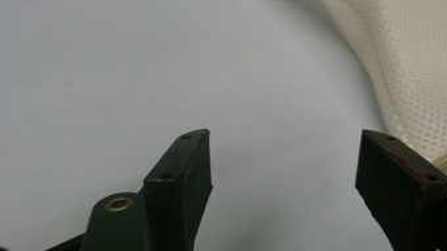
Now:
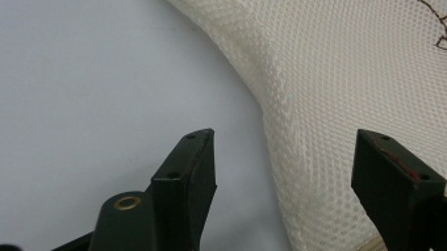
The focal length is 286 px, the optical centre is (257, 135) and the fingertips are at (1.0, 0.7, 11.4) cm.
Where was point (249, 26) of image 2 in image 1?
out of view
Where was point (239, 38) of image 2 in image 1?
out of view
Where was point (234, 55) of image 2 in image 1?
[341, 10]
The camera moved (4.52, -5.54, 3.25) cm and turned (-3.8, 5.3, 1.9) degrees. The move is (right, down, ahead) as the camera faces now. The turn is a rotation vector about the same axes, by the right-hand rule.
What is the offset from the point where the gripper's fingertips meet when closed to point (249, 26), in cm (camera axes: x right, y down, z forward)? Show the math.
Match in image 1: out of view, so can't triangulate
Depth ≈ 15.1 cm
Right of the camera = (x - centre x) × depth / focal length = (249 - 257) × 15.1 / 286 = -0.4 cm
Down from the camera = (y - centre y) × depth / focal length = (26 - 135) × 15.1 / 286 = -5.8 cm
Offset = (right, down, depth) - fingertips = (-0.4, -5.8, 15.1) - (1.0, 0.7, 11.4) = (-1.4, -6.5, 3.7) cm
Between the fingers? no
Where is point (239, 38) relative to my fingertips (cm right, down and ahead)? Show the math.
Match in image 1: out of view, so can't triangulate
Depth ≈ 15.4 cm
Right of the camera = (x - centre x) × depth / focal length = (239 - 257) × 15.4 / 286 = -1.0 cm
Down from the camera = (y - centre y) × depth / focal length = (38 - 135) × 15.4 / 286 = -5.2 cm
Offset = (right, down, depth) - fingertips = (-1.0, -5.2, 15.4) - (1.0, 0.7, 11.4) = (-2.0, -5.9, 4.0) cm
Between the fingers? no
